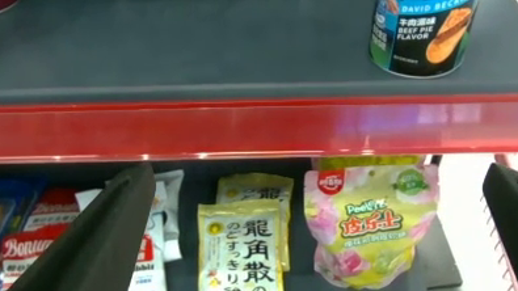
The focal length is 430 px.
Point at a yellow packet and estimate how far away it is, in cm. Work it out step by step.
Pixel: (240, 277)
Endpoints: (199, 260), (279, 255)
Size in the image = √((279 − 199)² + (260 − 255)²) = 80 px
True size ≈ 13.3 cm
Distance = focal length × true size / size in the image = 430 × 13.3 / 80 = 71.5 cm
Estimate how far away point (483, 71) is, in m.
0.301
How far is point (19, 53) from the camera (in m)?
0.339
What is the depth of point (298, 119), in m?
0.296
